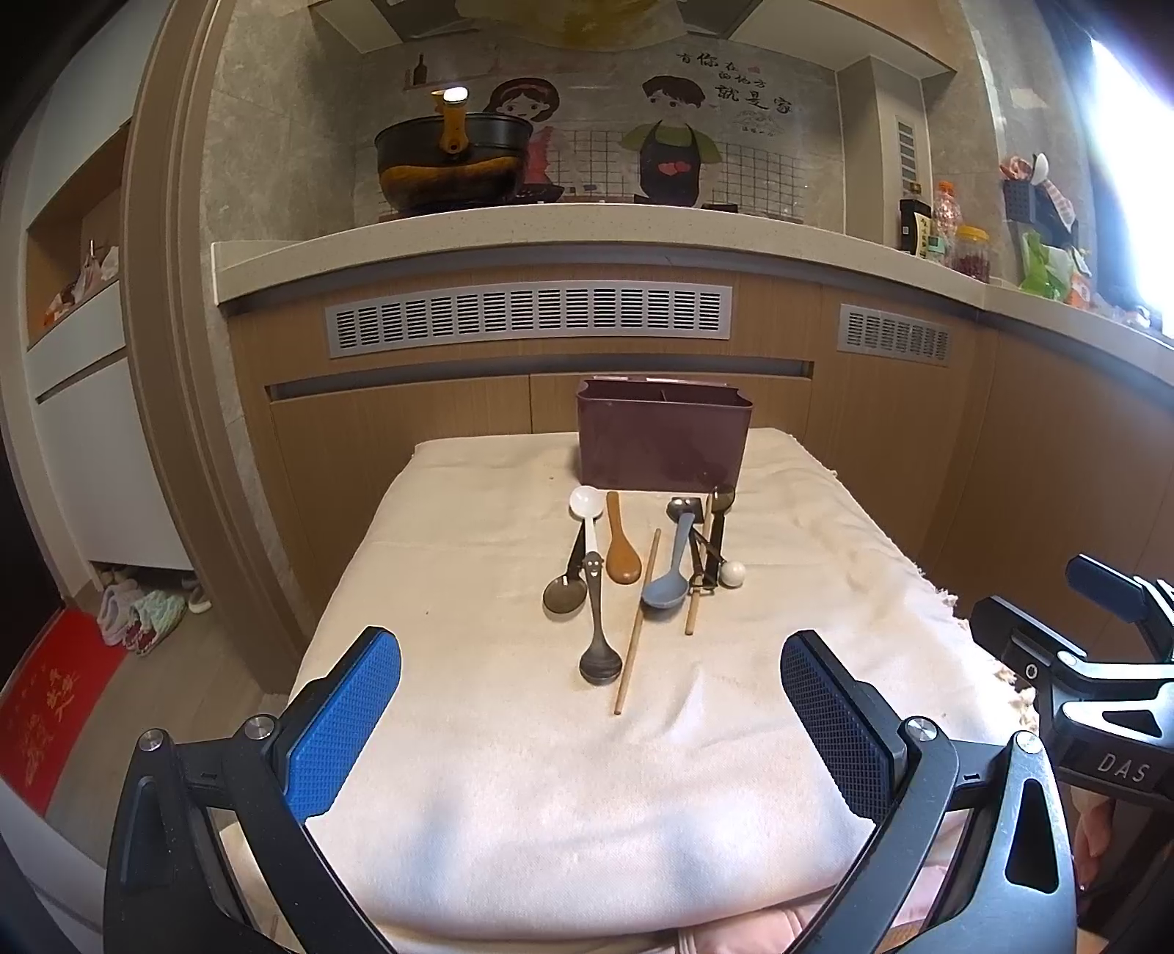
- I'm about to grab the dark maroon utensil holder seen at (646, 432). How wide is it?
- 17.8 cm
- Checking: how far is the dark maroon utensil holder seen at (646, 432) from my camera right now?
- 46.2 cm
- how far the dark maroon utensil holder seen at (646, 432) from the white spoon seen at (585, 501)
- 9.5 cm
- Which is nearer in depth, the white spoon seen at (585, 501) or the wooden spoon seen at (621, 555)?
- the wooden spoon
